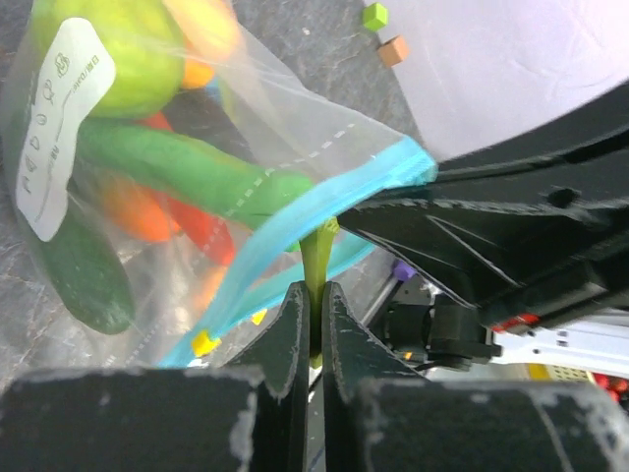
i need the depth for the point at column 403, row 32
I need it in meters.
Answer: 0.634 meters, roughly.
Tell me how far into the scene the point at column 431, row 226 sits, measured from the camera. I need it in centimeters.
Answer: The camera is 16.3 centimeters from the point at column 431, row 226.
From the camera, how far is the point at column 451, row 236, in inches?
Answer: Depth: 6.6 inches.
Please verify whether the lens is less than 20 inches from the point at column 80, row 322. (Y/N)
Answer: Y.
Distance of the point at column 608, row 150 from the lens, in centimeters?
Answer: It's about 14.5 centimeters away.
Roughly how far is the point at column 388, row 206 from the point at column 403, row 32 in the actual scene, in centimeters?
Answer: Looks like 57.1 centimeters.
